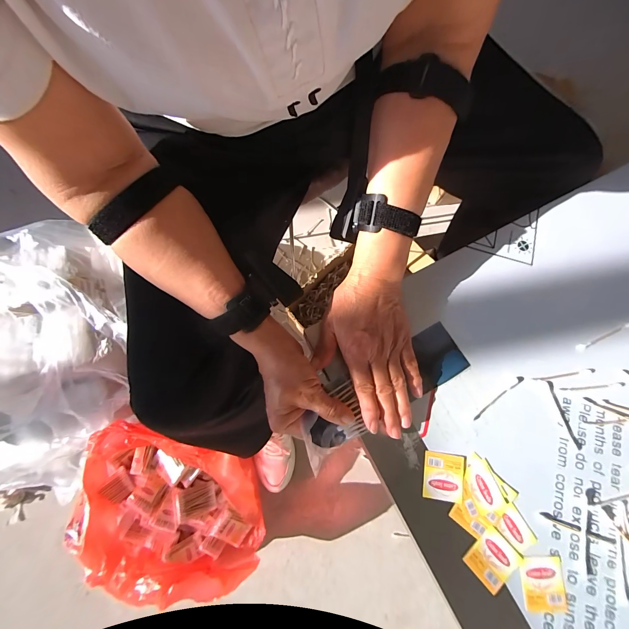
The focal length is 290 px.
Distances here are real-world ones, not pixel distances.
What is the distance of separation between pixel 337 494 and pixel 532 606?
49.0cm

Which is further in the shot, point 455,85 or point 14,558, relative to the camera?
point 14,558

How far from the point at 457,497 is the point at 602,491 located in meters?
0.150

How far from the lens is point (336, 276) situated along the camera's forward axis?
2.414ft

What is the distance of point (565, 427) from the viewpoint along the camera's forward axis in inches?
12.08

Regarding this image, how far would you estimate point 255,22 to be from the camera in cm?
14.9

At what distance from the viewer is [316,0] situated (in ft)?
0.493

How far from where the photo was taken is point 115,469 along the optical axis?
0.598 metres

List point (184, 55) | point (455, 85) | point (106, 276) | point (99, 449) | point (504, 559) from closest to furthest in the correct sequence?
point (184, 55) < point (455, 85) < point (504, 559) < point (99, 449) < point (106, 276)

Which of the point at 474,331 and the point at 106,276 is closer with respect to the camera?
the point at 474,331

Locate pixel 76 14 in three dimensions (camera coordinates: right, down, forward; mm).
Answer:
(-104, -132, 126)

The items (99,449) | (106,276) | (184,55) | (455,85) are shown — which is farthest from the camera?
(106,276)

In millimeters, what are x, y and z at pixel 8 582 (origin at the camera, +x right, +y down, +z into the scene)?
(-696, 611, 656)

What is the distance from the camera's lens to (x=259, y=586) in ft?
2.215

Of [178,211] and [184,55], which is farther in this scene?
[178,211]

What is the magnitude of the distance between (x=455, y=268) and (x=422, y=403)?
0.167m

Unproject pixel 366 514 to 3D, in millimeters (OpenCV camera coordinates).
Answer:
(126, 486, 699)

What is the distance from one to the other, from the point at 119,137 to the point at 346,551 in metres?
0.853

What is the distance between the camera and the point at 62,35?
0.149m

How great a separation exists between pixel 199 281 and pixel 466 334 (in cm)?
29.6

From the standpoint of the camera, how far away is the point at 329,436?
0.295 meters

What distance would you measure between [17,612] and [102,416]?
51.8cm

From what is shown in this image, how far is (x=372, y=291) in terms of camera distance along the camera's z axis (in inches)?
11.58
